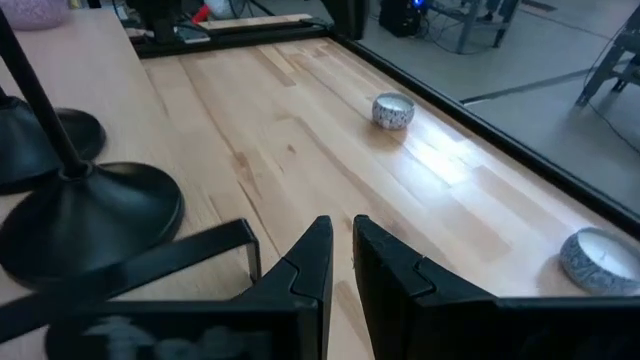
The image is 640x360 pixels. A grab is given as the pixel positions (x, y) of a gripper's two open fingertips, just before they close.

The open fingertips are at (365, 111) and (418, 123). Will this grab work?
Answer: Yes

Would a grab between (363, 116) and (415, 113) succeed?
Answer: Yes

